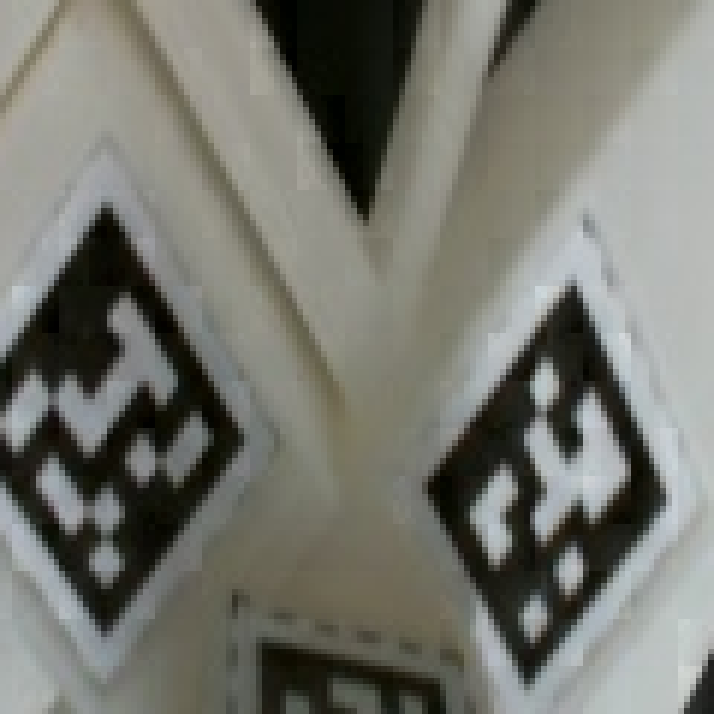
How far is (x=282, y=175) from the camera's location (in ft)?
0.33

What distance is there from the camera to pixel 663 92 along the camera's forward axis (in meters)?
0.10

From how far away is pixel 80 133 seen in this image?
8.9 cm

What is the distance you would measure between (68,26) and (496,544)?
0.177 feet

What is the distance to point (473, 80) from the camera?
100 mm

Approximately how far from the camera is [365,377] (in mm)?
105

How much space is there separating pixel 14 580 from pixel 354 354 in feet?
0.13

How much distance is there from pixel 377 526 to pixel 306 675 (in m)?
0.01

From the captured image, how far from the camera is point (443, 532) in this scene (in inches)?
4.06

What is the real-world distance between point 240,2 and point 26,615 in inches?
1.68

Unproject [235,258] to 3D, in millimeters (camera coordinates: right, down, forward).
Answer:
(-12, -6, 95)

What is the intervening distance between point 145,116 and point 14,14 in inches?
0.49

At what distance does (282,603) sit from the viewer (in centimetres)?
10.3

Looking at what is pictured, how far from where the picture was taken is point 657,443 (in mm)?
104

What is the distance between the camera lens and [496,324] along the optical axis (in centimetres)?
9.9

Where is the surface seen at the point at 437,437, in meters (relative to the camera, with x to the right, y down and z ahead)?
(0.009, 0.005, 0.100)

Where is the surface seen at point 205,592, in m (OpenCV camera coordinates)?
(-0.016, 0.014, 0.101)
